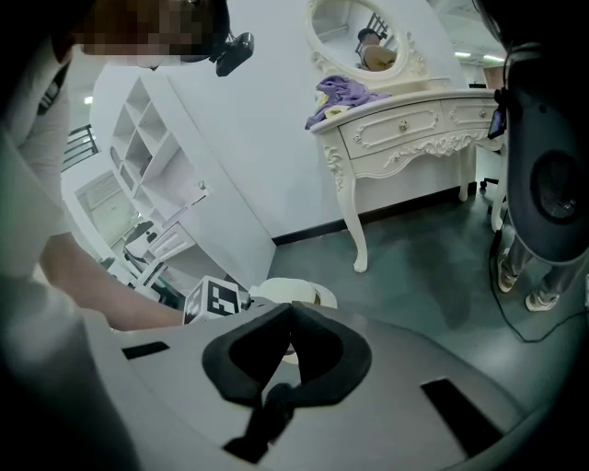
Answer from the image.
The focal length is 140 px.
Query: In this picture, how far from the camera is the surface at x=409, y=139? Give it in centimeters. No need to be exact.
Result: The estimated depth of the surface at x=409, y=139 from the camera is 33 centimeters.
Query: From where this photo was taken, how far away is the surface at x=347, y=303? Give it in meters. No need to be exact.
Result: Along the camera's viewing axis, the surface at x=347, y=303 is 0.67 meters out.
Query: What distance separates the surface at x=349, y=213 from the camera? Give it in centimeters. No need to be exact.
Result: Seen from the camera, the surface at x=349, y=213 lies at a depth of 56 centimeters.
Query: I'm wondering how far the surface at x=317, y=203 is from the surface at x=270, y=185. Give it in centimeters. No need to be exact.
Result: The 3D distance between the surface at x=270, y=185 and the surface at x=317, y=203 comes to 38 centimeters.
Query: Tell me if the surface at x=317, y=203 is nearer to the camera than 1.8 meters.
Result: Yes.
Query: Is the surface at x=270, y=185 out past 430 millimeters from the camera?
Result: Yes.
